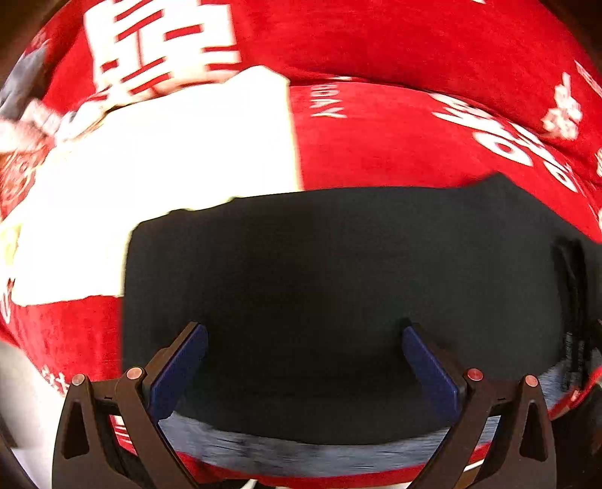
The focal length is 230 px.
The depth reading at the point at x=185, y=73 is 28.9 cm.
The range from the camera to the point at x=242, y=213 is 14.1 cm.
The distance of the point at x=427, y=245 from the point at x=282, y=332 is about 9.2 cm.
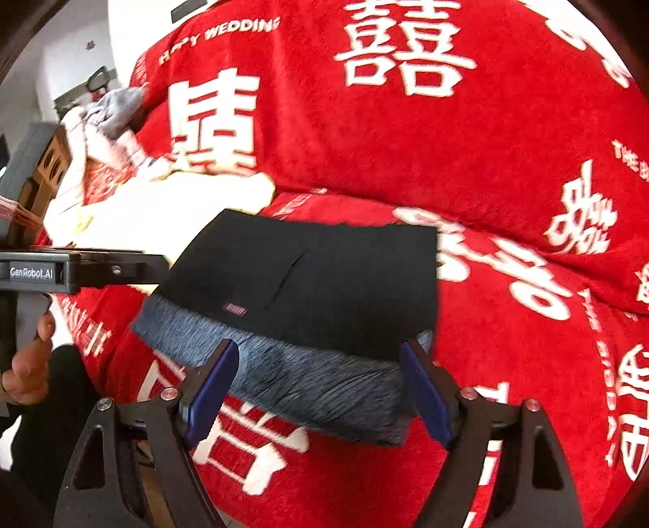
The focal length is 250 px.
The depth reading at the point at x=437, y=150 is 33.4 cm.
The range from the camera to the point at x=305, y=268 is 22.5 cm.
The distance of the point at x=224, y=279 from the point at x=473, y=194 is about 39.3 cm.
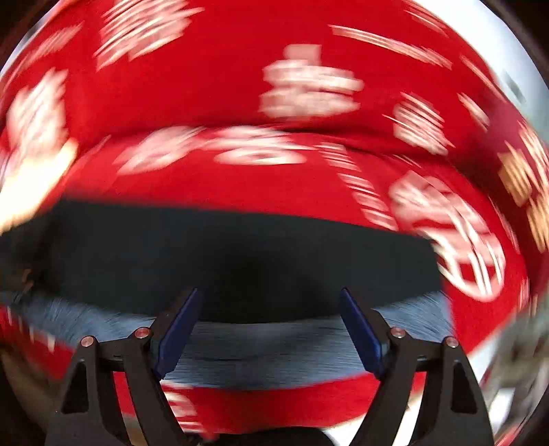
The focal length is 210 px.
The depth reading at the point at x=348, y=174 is 34.1 cm.
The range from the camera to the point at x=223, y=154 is 30.8 cm.
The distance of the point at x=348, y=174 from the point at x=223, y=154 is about 21.1 cm.
